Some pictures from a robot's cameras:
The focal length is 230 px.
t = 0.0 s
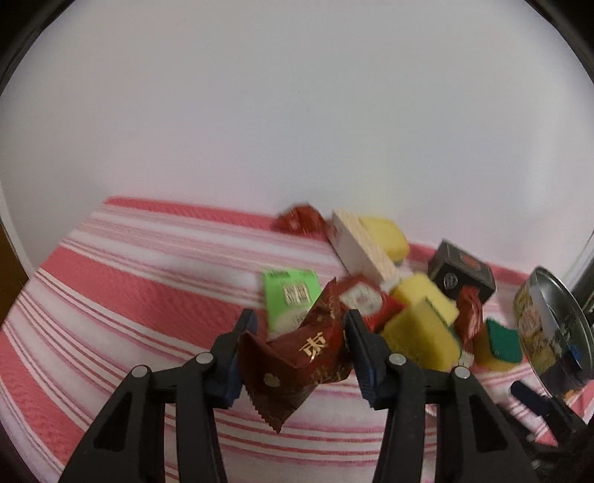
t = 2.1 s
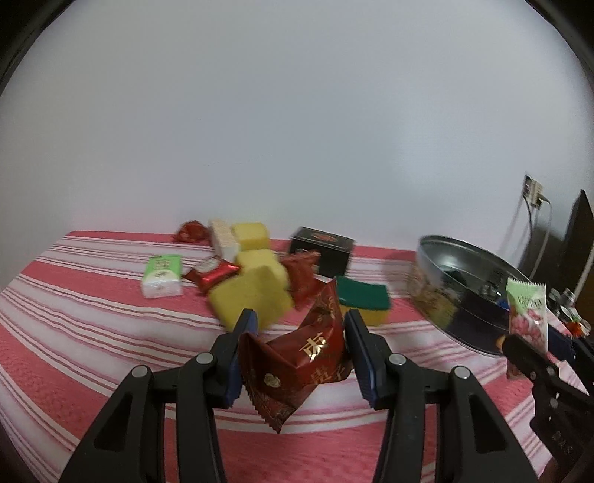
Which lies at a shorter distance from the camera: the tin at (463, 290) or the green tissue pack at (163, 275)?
The tin
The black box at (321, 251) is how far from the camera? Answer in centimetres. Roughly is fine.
31 cm
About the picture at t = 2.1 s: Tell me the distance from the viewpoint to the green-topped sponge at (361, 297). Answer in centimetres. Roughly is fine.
25 cm
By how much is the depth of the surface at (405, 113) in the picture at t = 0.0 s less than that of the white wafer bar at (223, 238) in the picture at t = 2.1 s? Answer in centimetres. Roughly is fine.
11 cm
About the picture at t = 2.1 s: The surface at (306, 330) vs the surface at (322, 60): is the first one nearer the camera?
Yes
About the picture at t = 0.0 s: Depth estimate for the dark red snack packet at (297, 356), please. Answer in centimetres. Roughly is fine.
8 cm
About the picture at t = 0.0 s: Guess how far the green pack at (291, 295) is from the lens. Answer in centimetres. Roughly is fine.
19 cm
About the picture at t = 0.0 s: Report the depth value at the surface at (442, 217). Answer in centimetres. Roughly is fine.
30 cm
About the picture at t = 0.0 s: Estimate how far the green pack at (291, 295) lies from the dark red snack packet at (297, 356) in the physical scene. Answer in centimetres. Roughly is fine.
10 cm
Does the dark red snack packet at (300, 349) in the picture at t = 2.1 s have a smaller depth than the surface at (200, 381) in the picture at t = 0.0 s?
No
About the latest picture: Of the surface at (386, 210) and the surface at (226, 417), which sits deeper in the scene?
The surface at (386, 210)
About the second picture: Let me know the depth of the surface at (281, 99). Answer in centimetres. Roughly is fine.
31 cm
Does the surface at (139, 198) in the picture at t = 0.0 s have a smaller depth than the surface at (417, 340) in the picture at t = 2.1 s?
No
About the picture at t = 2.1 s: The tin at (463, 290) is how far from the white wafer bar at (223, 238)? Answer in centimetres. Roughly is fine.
32 cm
